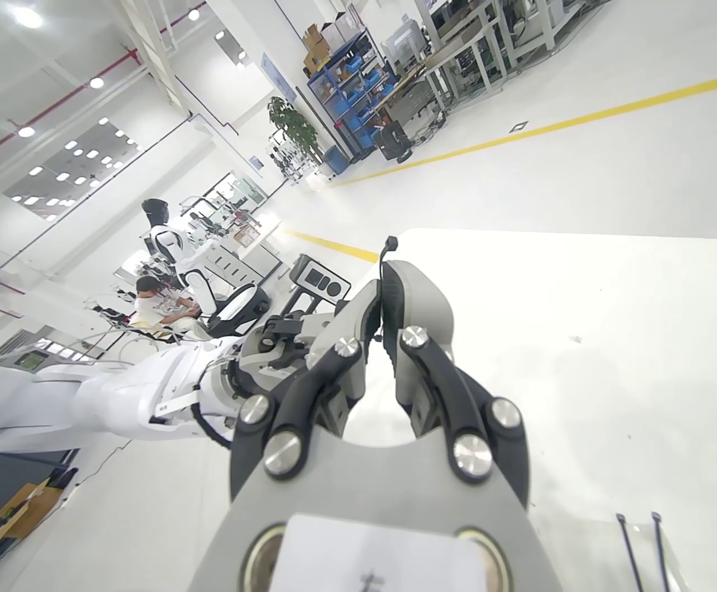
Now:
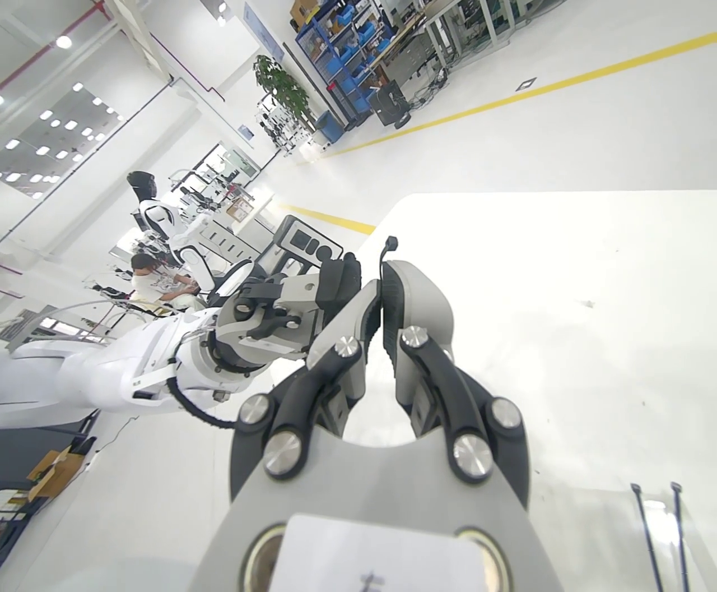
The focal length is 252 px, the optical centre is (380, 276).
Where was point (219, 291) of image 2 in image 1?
[221, 315]
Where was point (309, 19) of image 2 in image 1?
[320, 67]
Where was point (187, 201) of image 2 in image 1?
[195, 225]
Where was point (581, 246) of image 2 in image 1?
[567, 284]
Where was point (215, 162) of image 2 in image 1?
[225, 189]
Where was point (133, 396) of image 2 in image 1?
[149, 421]
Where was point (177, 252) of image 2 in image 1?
[182, 275]
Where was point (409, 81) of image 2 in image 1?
[411, 121]
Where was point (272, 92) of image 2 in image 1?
[283, 128]
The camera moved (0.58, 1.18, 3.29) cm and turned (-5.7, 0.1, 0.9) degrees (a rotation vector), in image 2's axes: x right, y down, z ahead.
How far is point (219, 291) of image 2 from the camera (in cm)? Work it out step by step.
Same point in image 1: (221, 315)
Lens distortion: small
With the camera's turn undone = (221, 315) rotated by (5.7, -0.1, -0.9) degrees = (223, 292)
Shift in x = 223 − 219 = 4 px, too small to triangulate
Depth by eye ≈ 263.9 cm
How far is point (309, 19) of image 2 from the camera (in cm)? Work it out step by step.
Same point in image 1: (320, 67)
Lens distortion: small
With the camera's turn undone = (320, 67) rotated by (5.7, -0.1, -0.9) degrees = (310, 22)
Shift in y = 22 − 19 = 3 px, too small to triangulate
Depth by eye ≈ 350.6 cm
